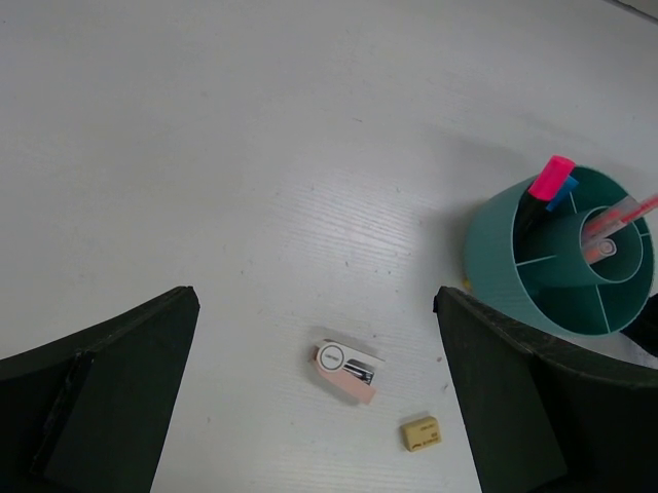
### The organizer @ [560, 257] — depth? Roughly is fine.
~33 cm

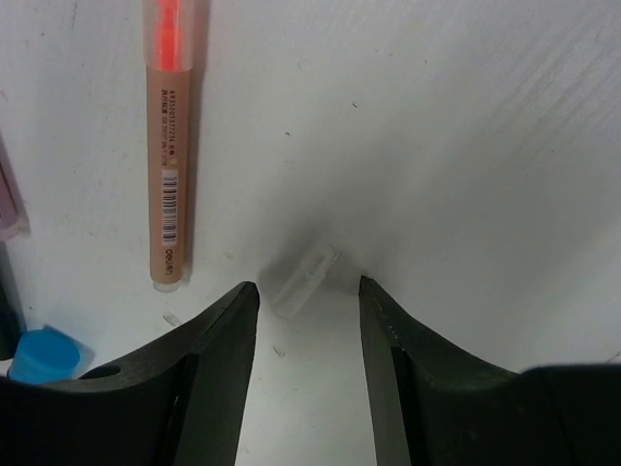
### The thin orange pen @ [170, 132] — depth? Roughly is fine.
~12 cm

